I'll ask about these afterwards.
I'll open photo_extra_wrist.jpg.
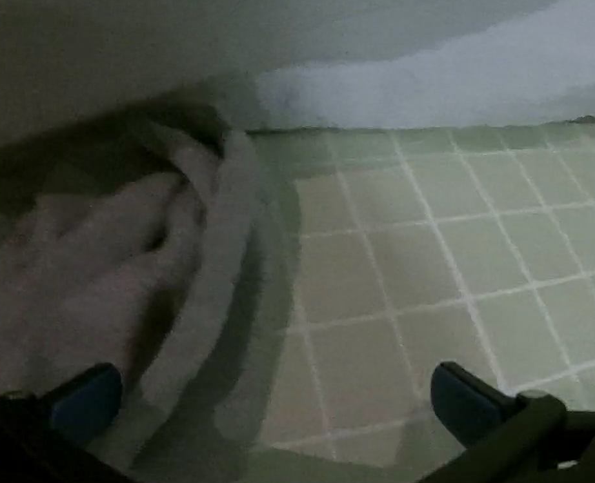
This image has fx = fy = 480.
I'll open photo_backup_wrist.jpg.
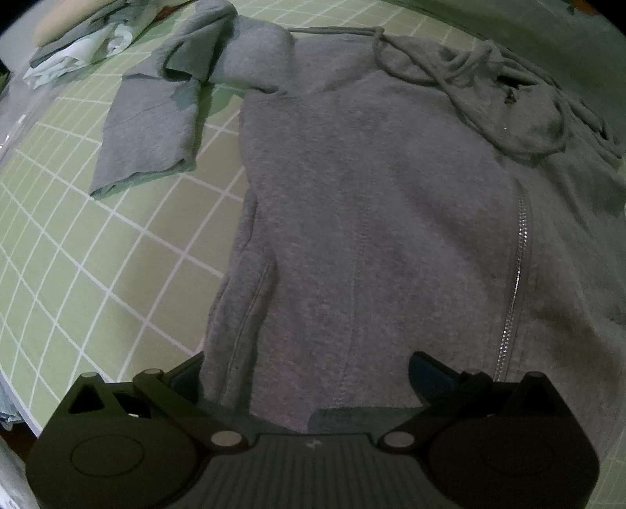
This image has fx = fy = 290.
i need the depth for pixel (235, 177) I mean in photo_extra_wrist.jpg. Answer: about 0.192 metres
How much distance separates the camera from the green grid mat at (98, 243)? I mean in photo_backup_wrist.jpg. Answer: about 0.173 metres
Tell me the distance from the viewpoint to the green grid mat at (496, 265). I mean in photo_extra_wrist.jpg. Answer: about 0.223 metres
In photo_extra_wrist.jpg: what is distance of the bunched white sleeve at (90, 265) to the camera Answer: about 0.180 metres
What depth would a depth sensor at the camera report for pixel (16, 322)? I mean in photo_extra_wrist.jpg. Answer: about 0.163 metres
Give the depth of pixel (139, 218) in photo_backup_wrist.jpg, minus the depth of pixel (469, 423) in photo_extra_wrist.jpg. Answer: 0.071 metres
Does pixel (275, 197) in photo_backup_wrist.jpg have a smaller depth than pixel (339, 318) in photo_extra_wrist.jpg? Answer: yes
